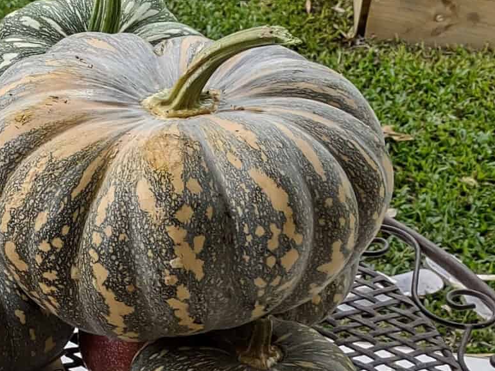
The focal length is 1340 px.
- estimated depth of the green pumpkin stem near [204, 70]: 1014 millimeters
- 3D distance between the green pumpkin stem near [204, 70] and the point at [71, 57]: 135 millimeters
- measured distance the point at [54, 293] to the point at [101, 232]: 74 millimeters
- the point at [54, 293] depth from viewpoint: 1033 millimeters
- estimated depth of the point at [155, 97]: 1063 millimeters
